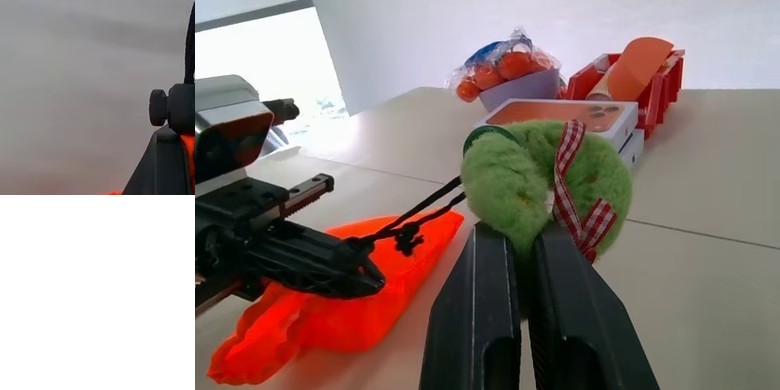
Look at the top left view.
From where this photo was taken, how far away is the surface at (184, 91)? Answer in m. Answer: Looks like 0.085 meters.
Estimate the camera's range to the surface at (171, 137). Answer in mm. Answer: Maybe 82 millimeters.
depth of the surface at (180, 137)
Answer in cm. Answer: The surface at (180, 137) sits about 8.2 centimeters away.
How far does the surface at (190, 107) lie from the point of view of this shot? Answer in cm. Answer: It's 8.0 centimeters away.
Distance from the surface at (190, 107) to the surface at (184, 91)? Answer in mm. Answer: About 7 millimeters apart.
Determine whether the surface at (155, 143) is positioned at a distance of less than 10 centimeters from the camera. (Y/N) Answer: Y
